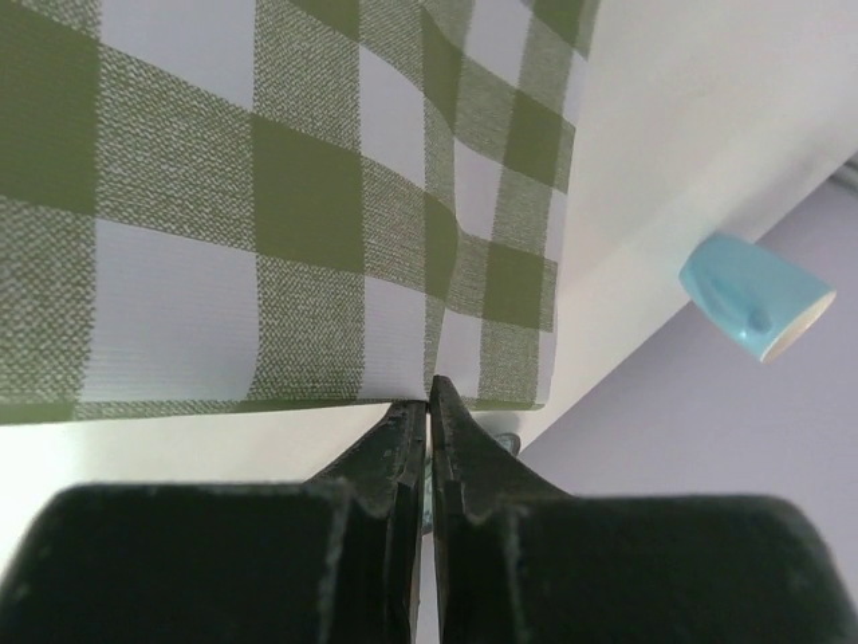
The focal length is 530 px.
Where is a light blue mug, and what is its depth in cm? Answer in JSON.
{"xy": [760, 298], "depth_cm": 43.7}
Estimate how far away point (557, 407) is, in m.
0.560
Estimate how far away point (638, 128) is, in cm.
30.5
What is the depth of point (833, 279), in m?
0.576
